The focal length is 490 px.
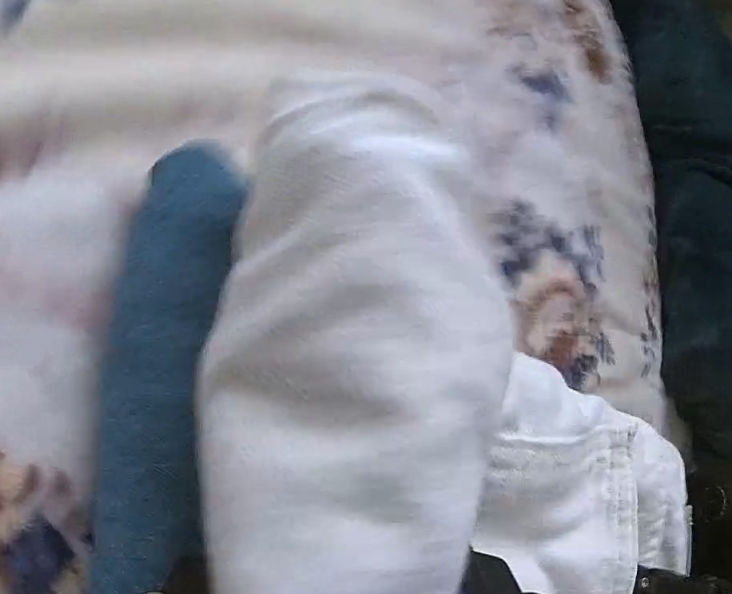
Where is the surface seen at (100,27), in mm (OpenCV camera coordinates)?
(-101, -113, 152)

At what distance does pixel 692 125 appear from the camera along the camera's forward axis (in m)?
0.53

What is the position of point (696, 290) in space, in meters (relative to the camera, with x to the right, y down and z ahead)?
(0.408, -0.027, 0.507)

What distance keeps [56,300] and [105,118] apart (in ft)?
0.23

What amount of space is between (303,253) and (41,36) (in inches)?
6.06

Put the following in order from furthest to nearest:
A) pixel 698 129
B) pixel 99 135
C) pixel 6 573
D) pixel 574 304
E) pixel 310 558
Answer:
pixel 698 129 → pixel 574 304 → pixel 99 135 → pixel 6 573 → pixel 310 558

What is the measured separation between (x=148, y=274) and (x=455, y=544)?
10.7 cm

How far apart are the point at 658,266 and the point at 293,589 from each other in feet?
2.06

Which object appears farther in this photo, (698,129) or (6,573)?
(698,129)

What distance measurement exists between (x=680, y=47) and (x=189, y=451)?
0.81m

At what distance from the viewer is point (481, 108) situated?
31.4cm

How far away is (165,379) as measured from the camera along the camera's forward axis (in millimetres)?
120

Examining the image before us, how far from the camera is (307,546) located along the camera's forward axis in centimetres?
6.9

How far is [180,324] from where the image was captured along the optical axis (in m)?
0.13

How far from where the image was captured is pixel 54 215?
0.14 meters

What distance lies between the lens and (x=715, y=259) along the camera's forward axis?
1.624 ft

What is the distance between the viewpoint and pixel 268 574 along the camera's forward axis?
0.07 meters

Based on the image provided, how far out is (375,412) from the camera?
0.08 meters

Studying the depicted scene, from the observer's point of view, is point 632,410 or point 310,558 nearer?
point 310,558

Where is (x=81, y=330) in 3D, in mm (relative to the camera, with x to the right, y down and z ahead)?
(-91, 8, 138)

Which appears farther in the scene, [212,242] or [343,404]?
[212,242]

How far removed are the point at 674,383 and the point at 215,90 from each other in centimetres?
59.5

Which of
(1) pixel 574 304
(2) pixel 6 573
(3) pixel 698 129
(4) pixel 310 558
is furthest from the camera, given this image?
(3) pixel 698 129
